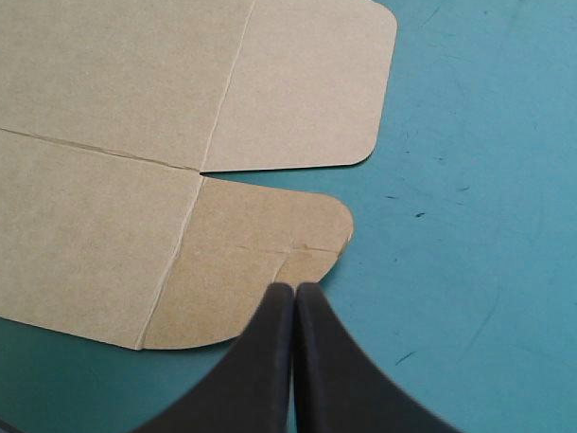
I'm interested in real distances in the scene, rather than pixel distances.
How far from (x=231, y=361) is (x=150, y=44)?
10.61 inches

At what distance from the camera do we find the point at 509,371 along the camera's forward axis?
23.1cm

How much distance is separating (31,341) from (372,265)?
17.0 cm

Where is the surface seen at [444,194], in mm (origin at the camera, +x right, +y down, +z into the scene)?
(89, -13, 268)

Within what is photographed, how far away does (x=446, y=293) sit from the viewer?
0.245 metres

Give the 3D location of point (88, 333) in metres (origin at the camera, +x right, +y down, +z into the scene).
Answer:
(-0.095, 0.055, 0.226)

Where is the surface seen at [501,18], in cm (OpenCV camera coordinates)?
(15.3, -14.2, 33.1)

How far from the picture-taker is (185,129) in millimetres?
275

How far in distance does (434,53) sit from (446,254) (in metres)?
0.144

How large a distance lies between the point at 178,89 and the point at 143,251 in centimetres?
10.6

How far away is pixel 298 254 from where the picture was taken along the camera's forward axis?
247 millimetres

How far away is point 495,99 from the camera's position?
30.0cm

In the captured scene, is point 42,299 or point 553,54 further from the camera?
point 553,54

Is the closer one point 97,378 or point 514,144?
point 97,378

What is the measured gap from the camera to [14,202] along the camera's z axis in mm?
251

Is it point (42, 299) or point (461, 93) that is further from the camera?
point (461, 93)

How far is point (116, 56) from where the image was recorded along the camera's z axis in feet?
0.967

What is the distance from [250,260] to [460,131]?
0.501 ft

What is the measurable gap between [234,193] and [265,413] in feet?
0.653

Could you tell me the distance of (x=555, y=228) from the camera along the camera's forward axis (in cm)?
26.3

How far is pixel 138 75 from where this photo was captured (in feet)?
0.951
